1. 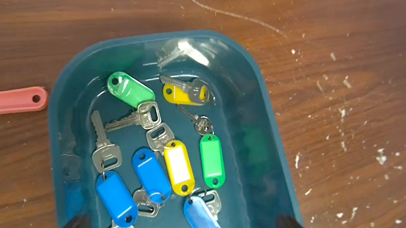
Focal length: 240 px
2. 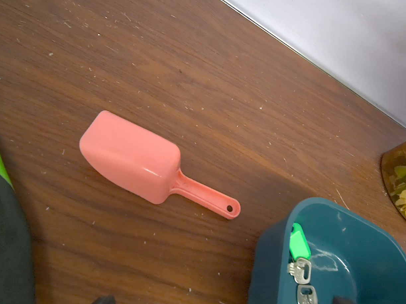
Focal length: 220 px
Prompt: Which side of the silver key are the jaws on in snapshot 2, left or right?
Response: Left

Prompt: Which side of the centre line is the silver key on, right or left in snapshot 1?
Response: Left

